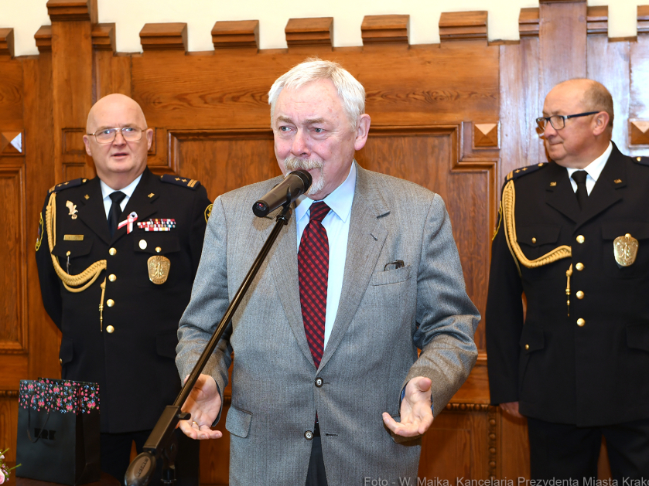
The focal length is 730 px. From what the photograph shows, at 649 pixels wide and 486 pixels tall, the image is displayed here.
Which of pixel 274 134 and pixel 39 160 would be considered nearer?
pixel 274 134

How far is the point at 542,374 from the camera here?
106 inches

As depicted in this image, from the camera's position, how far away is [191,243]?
2.87m

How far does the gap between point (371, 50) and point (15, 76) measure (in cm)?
171

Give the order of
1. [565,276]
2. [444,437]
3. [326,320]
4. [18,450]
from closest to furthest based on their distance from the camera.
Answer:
1. [326,320]
2. [18,450]
3. [565,276]
4. [444,437]

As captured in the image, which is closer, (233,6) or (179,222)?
(179,222)

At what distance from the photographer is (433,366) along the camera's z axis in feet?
5.43

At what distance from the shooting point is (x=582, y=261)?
266 cm

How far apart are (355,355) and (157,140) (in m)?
2.02

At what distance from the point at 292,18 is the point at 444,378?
7.21ft

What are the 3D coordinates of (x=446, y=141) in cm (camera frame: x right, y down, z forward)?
(54, -45, 325)

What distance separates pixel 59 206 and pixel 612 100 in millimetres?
2236

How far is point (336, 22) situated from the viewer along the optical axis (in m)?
3.33

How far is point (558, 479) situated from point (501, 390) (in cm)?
36

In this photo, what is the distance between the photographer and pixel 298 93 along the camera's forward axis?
176 centimetres

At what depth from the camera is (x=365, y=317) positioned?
1713 millimetres

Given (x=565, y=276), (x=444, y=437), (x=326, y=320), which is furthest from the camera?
(x=444, y=437)

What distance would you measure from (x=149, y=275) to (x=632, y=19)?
7.45 feet

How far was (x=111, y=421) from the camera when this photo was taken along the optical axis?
268 cm

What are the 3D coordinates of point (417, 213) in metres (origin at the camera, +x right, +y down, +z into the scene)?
(0.23, -0.07, 1.82)

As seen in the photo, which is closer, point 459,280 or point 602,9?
point 459,280

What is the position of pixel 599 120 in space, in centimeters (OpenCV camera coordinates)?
(101, -45, 275)

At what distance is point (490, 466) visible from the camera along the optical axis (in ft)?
10.7
